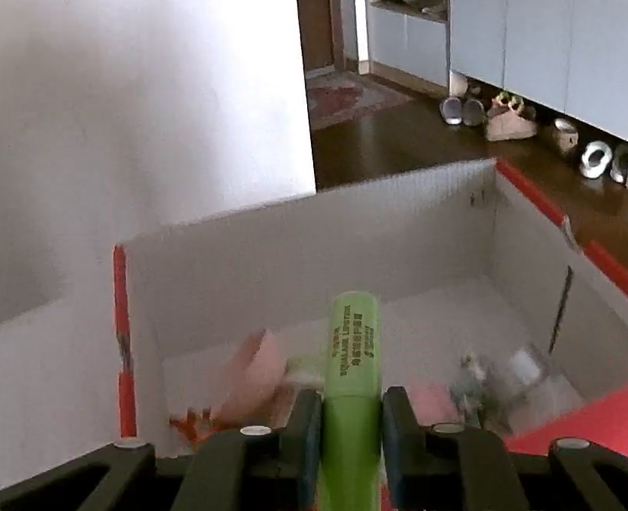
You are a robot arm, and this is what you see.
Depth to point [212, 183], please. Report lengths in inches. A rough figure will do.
48

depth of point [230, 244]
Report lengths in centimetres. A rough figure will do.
36

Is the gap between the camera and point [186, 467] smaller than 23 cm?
Yep.

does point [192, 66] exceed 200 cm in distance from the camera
Nope.

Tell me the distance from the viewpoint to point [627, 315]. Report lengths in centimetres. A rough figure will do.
27

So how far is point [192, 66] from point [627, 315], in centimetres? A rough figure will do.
98

